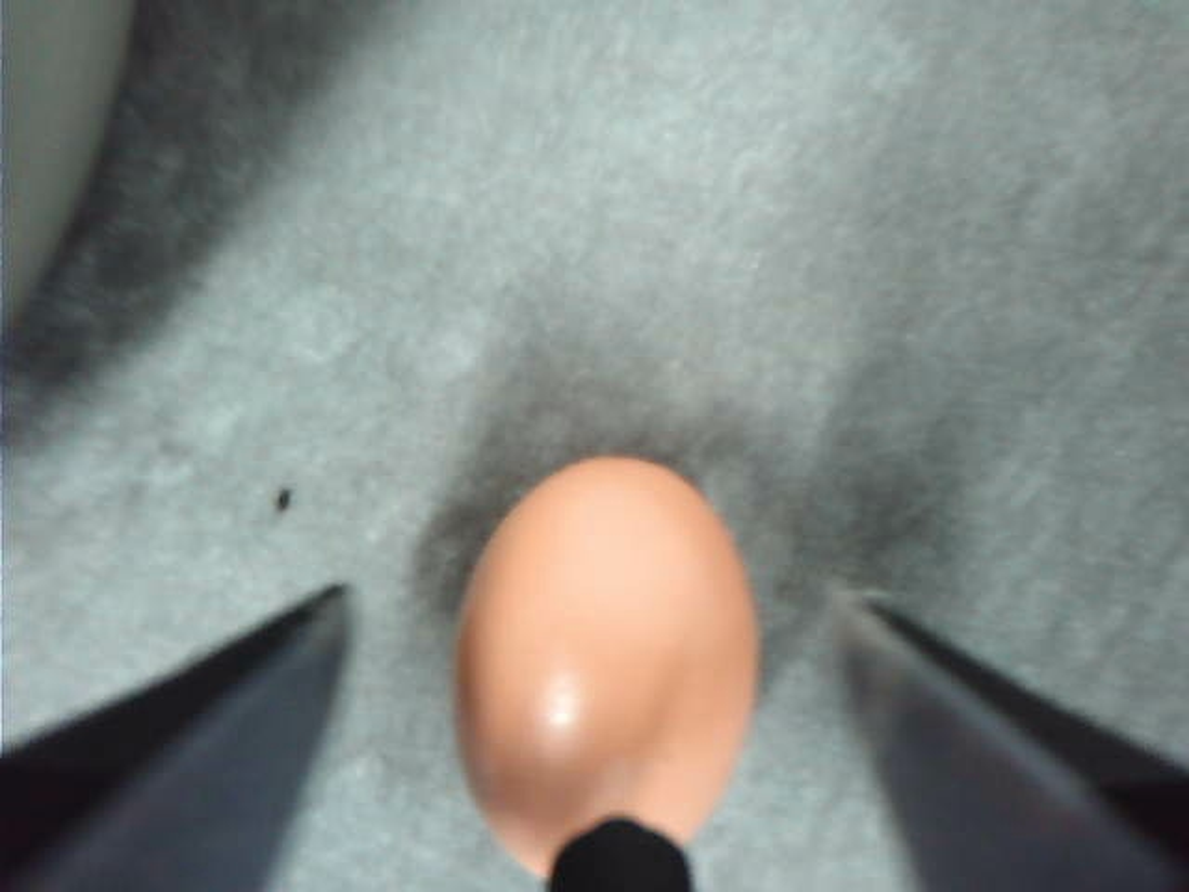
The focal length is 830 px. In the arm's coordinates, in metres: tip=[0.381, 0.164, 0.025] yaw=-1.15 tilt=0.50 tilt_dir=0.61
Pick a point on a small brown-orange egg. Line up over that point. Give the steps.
Small brown-orange egg: at (608, 651)
Going straight down, the gripper lands at: (608, 605)
Gap right in the picture ≈ 0.002 m
Gap up in the picture ≈ -0.004 m
Picture right, in the arm's axes = (cos(yaw), sin(yaw)) = (cos(-1.15), sin(-1.15)) = (0.408, -0.913)
Picture up, in the arm's axes = (-sin(yaw), cos(yaw)) = (0.913, 0.408)
Move = gap right × picture right + gap up × picture up = 0.002 × (0.408, -0.913) + (-0.004) × (0.913, 0.408) = (-0.003, -0.003) m
Goal = tip + move = (0.381, 0.164) + (-0.003, -0.003) = (0.378, 0.161) m
Distance to move = √((-0.003)² + (-0.003)²) = 0.004 m
Already lined up (within 0.02 m)? 0.004 < 0.02, so yes
